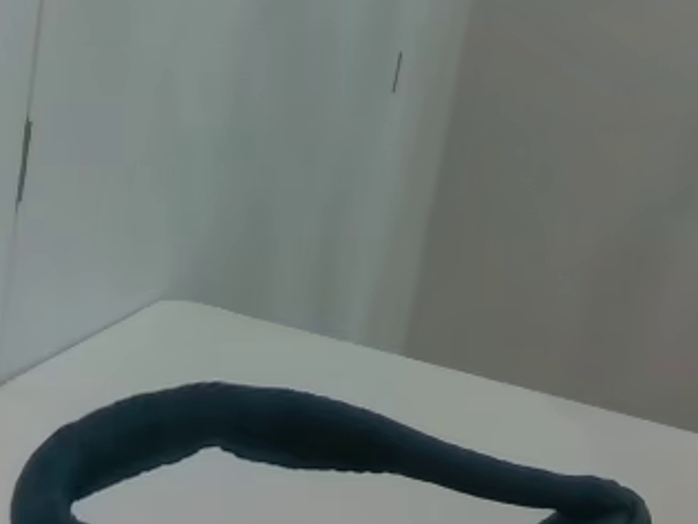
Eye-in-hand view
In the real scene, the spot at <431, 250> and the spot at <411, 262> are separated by 0.10 m, point to point.
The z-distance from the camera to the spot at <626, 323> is 1.79 m.
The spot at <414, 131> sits 1.55 m from the camera.
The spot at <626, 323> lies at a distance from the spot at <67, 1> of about 1.23 m.
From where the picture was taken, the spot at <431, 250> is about 1.83 m away.
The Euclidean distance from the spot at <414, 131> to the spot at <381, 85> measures 0.21 m.
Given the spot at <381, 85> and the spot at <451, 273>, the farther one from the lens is the spot at <451, 273>.
